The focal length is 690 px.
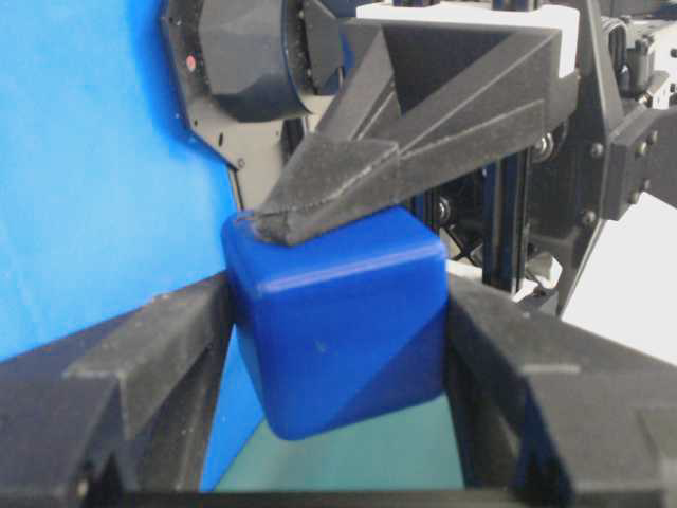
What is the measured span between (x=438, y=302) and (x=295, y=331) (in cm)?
3.0

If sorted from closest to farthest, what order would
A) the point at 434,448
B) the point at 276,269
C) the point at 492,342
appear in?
the point at 492,342
the point at 276,269
the point at 434,448

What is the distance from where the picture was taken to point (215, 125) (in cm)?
53.9

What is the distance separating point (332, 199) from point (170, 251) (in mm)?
400

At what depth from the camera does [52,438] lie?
7.8 centimetres

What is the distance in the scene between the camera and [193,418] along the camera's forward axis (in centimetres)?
13.2

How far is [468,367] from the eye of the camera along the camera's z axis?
0.130m

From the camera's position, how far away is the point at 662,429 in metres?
0.079

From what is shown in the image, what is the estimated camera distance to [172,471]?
0.121 metres

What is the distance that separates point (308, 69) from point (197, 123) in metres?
0.095

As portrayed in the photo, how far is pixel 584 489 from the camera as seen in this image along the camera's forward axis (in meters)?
0.079

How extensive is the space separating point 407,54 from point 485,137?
0.136ft

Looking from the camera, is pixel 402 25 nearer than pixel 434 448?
Yes

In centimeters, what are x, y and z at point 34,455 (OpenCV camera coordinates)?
(-3.4, 2.2, 7.7)

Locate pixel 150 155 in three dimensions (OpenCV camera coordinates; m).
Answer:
(-0.134, -0.078, 0.499)

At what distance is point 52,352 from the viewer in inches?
3.93

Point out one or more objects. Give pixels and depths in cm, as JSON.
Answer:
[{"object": "blue block", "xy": [339, 329], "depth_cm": 13.8}]

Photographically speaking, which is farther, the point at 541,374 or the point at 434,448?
the point at 434,448
